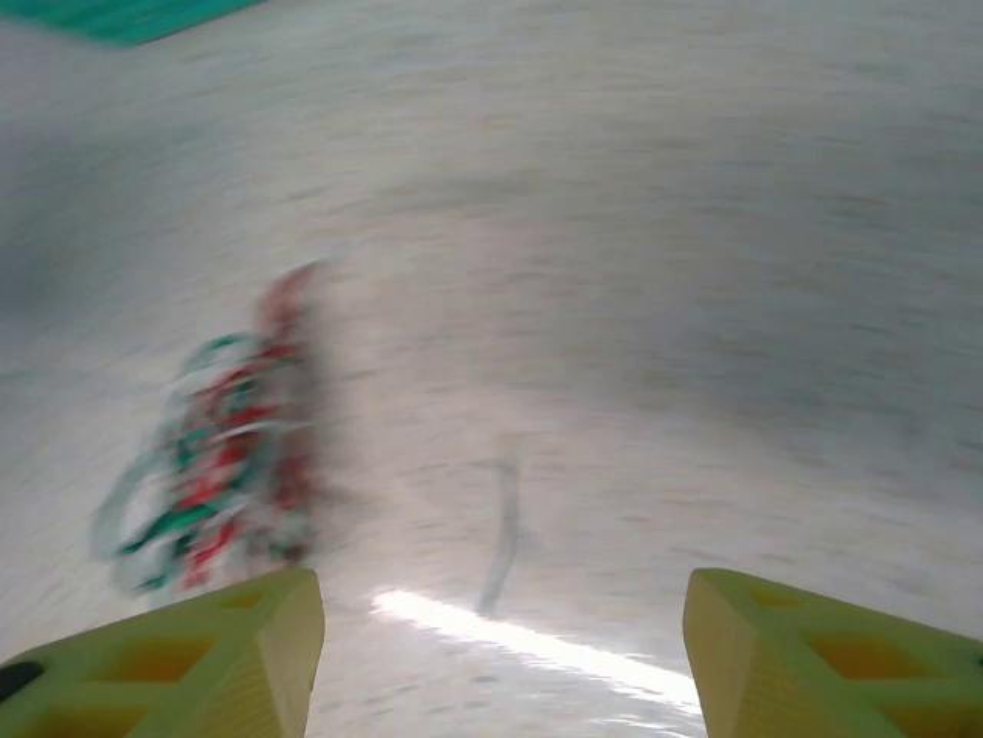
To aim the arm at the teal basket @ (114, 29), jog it 16cm left and 9cm up.
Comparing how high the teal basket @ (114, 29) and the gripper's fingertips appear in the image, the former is higher.
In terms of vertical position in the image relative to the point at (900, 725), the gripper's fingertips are further up.
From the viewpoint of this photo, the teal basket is 25cm away.
